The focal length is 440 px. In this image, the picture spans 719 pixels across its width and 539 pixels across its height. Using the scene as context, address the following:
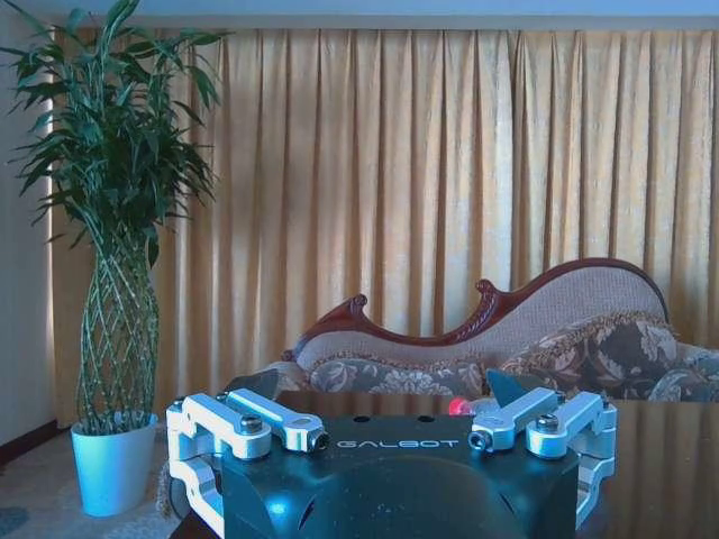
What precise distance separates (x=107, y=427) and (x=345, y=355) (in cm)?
104.9

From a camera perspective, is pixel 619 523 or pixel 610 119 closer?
pixel 619 523

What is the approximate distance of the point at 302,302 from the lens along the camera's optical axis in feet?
8.368

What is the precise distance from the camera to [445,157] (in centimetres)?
249.5

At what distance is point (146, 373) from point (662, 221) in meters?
2.801

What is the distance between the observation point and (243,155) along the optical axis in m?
2.522

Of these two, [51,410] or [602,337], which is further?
[51,410]

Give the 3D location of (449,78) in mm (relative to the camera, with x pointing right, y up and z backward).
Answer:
(495, 1111, -2481)

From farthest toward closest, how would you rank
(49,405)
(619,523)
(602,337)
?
(49,405) > (602,337) > (619,523)

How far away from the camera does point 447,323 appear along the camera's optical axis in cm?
251.4

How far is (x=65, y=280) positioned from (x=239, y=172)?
3.897 ft

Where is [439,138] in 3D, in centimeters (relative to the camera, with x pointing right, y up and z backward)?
(43.9, 77.0, -249.1)

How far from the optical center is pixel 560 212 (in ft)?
8.283

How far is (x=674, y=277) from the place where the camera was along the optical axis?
2.509 meters

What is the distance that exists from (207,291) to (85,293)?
691mm

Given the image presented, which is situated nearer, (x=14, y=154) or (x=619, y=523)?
(x=619, y=523)

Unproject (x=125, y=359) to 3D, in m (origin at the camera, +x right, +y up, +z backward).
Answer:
(-0.991, -0.355, -1.841)

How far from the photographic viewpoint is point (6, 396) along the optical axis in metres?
2.252

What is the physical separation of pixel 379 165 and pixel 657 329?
5.137 feet

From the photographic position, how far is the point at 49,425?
100.26 inches

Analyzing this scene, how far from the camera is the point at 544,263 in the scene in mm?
2514

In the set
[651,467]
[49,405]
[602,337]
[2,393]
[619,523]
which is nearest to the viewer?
[619,523]

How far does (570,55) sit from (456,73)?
0.658 meters
